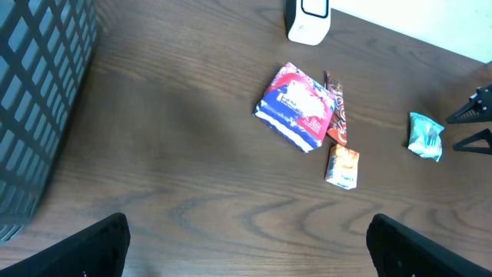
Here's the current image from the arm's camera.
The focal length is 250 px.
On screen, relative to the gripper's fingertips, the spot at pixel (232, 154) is higher.
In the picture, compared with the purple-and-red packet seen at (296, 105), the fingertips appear lower.
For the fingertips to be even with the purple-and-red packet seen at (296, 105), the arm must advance 374 mm.
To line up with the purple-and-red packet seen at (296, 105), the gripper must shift right.
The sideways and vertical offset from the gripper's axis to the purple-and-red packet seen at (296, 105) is 91 mm right and 75 mm down.
